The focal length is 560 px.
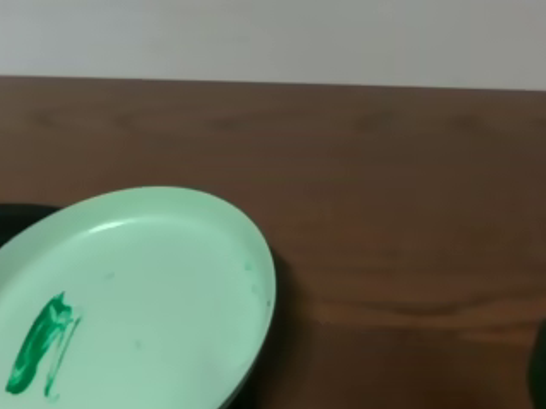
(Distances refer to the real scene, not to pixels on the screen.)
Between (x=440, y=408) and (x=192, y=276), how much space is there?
14.8cm

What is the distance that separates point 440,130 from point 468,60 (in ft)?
0.35

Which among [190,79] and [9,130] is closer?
[9,130]

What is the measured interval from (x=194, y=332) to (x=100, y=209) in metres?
0.11

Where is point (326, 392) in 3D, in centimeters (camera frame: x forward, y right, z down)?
(28.9, 2.6, 9.4)

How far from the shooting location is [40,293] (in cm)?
32.2

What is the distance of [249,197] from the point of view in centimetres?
42.7

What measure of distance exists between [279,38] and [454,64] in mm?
180

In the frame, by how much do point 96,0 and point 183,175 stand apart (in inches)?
10.30

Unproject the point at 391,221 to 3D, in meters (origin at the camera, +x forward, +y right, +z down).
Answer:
(0.399, 0.083, 0.011)

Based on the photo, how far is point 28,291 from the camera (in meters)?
0.32

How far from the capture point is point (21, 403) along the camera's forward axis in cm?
27.4

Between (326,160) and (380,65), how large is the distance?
165mm

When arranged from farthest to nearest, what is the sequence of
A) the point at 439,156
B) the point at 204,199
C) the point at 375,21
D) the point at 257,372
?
the point at 375,21
the point at 439,156
the point at 204,199
the point at 257,372

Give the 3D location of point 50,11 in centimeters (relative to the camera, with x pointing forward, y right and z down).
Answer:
(59.8, -25.0, -21.8)

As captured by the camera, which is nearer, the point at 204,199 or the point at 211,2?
the point at 204,199

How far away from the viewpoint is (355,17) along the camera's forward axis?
55.0 centimetres

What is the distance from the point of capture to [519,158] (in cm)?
46.3

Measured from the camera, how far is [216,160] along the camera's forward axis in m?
0.47

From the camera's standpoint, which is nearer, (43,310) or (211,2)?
(43,310)

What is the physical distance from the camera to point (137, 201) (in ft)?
1.19

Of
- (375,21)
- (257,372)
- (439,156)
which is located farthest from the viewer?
(375,21)

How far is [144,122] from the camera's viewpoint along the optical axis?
53.3cm
